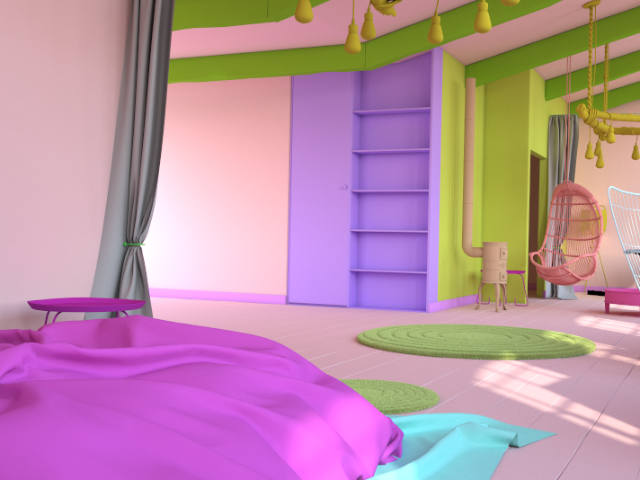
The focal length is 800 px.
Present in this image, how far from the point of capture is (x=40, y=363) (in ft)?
7.86

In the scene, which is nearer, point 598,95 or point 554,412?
point 554,412

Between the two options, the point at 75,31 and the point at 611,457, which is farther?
the point at 75,31

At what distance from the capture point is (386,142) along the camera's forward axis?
9.52 meters

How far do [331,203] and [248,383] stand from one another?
7038mm

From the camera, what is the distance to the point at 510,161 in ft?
35.4

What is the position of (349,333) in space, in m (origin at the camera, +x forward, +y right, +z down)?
(6.96, 0.26, 0.81)

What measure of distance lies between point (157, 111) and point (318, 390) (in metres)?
2.97

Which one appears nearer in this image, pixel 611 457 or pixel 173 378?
pixel 173 378

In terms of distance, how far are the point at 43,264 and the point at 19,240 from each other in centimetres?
22

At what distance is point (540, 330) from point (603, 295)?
243 inches

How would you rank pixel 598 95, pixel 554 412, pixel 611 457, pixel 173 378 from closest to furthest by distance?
pixel 173 378 → pixel 611 457 → pixel 554 412 → pixel 598 95

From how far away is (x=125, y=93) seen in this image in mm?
5156

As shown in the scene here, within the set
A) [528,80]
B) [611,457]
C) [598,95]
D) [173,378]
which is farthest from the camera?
[598,95]

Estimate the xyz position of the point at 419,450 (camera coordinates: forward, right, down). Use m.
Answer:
(3.07, 0.38, 0.82)

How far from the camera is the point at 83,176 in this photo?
490 centimetres

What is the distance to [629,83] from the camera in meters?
12.9

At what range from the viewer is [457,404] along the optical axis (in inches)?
156

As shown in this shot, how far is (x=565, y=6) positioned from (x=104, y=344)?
725 centimetres

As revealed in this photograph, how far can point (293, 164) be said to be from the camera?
9.80 metres

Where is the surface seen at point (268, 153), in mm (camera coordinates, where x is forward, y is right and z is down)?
(9991, -640, -1081)

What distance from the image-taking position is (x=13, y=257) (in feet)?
14.6

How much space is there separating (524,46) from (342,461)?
27.3 feet
